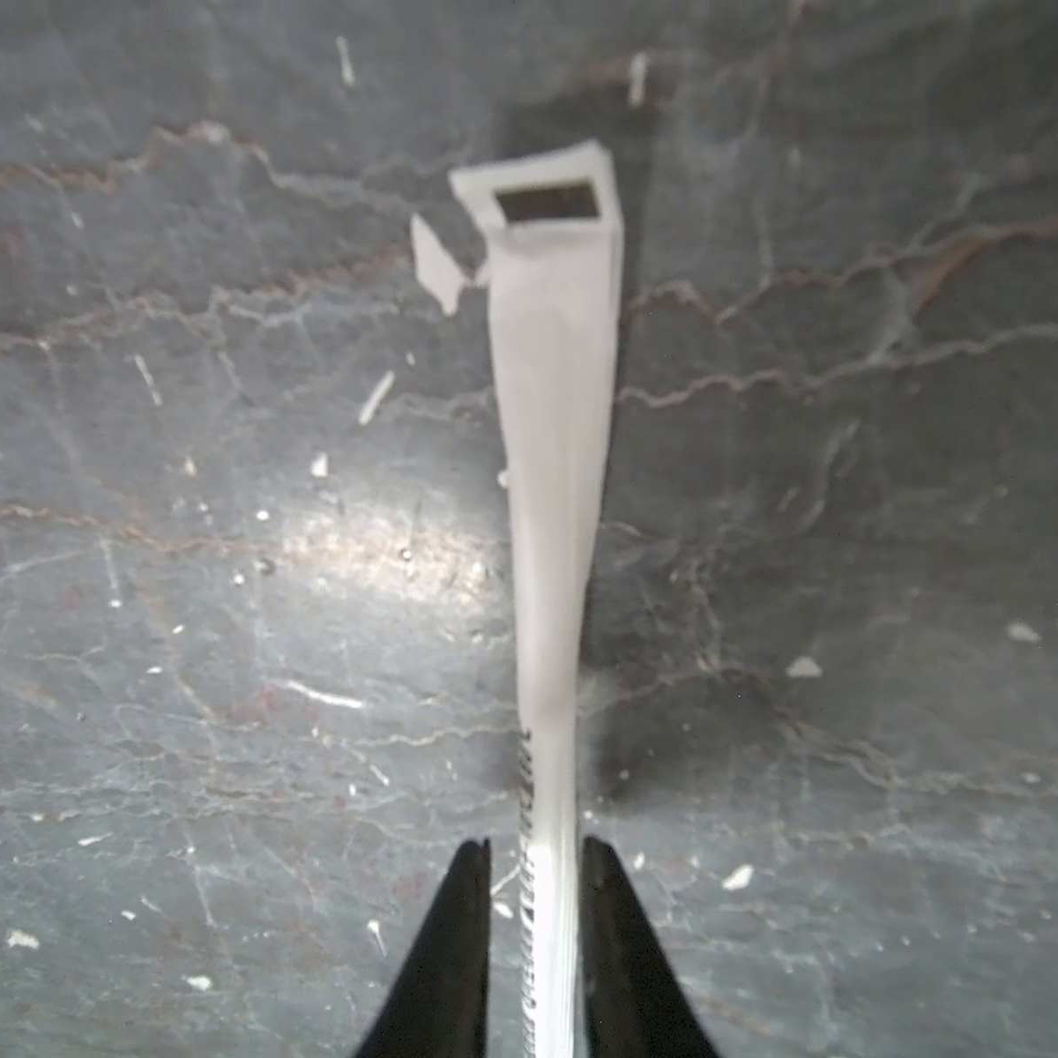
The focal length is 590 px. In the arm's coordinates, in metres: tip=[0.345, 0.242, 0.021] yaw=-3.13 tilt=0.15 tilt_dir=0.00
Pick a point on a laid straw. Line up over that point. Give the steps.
Laid straw: at (556, 458)
Where the gripper would land: (552, 827)
Gap right in the image: about 0.000 m
Gap up in the image: about 0.062 m
Image right, in the arm's axes = (cos(yaw), sin(yaw)) = (cos(-3.13), sin(-3.13)) = (-1.000, -0.012)
Image up, in the arm's axes = (-sin(yaw), cos(yaw)) = (0.012, -1.000)
Move = gap right * image right + gap up * image up = 0.000 * (-1.000, -0.012) + 0.062 * (0.012, -1.000) = (0.001, -0.062) m
Goal = tip + move = (0.345, 0.242) + (0.001, -0.062) = (0.346, 0.180) m
Distance to move = sqrt(0.001^2 + (-0.062)^2) = 0.062 m
Lined up before the move (within 0.02 m)? 0.062 >= 0.02, so no
